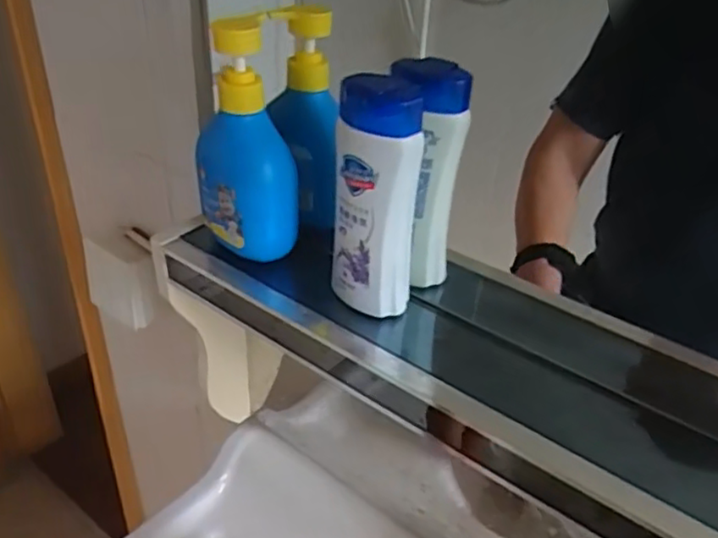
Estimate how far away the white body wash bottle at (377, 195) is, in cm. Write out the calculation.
Edges: (383, 74), (375, 318)
True size ≈ 15.7 cm
Size in pixels = √((383 − 375)² + (318 − 74)²) = 244 px
Focal length ≈ 660 px
Distance from the camera = focal length × true size ÷ size in pixels = 660 × 15.7 ÷ 244 = 42.5 cm
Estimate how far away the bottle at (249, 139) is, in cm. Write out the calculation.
Edges: (227, 17), (258, 261)
True size ≈ 17.4 cm
Size in pixels = √((258 − 227)² + (261 − 17)²) = 246 px
Distance from the camera = focal length × true size ÷ size in pixels = 660 × 17.4 ÷ 246 = 46.7 cm
